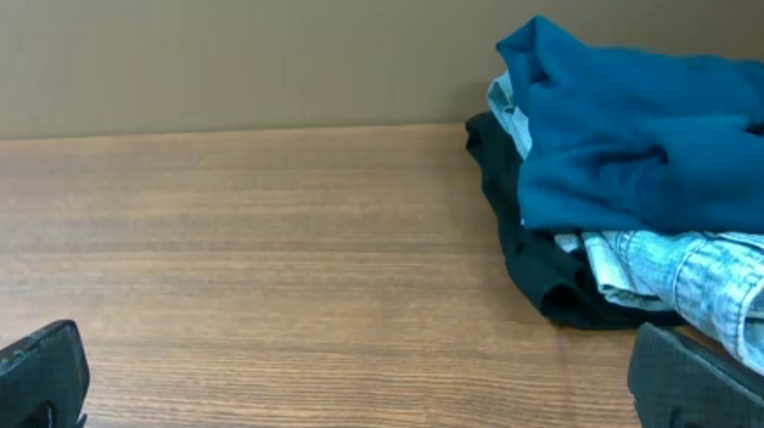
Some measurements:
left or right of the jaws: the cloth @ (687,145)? Right.
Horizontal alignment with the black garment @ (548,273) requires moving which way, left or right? Right.
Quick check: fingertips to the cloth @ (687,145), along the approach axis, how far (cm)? 20.9 cm.
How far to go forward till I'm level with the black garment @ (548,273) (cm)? 21.1 cm.
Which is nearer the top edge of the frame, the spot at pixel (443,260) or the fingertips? The spot at pixel (443,260).
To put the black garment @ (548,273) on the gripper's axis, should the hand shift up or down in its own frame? Down.
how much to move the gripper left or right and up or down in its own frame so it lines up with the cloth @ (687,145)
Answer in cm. 17.2 cm to the right; 5.8 cm down.
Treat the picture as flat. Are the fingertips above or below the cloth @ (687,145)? Below.
